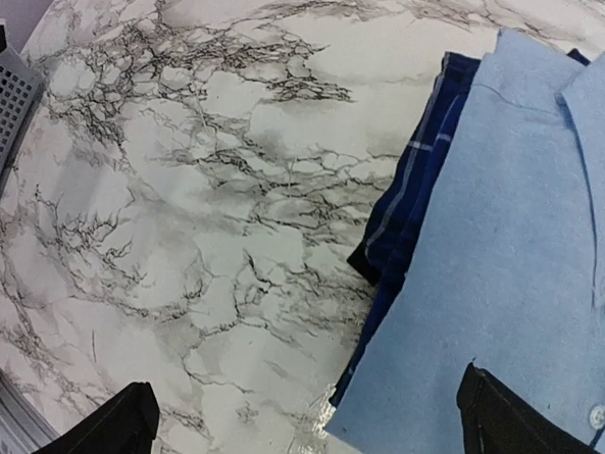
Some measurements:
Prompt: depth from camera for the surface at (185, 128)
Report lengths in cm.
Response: Somewhere near 27.2 centimetres.

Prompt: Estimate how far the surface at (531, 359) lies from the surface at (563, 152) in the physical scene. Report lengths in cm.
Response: I'd say 8.8 centimetres.

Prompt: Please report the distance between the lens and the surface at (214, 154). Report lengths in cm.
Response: 26.1 centimetres or so.

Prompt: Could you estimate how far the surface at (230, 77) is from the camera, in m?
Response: Around 0.272 metres.

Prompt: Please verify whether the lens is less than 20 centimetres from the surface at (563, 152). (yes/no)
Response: Yes.

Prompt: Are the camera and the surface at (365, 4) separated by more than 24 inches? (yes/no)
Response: No.

